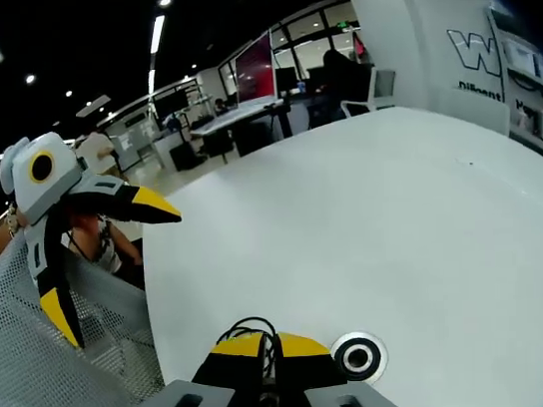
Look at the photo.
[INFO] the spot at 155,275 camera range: 24.6 cm
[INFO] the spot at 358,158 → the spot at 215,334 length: 39.1 cm
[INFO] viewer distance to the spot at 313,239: 23.4 cm
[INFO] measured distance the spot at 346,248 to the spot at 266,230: 10.6 cm
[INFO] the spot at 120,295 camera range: 19.6 cm
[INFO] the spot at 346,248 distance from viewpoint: 20.9 cm
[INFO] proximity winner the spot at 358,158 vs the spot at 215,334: the spot at 215,334
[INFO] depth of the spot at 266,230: 26.9 cm
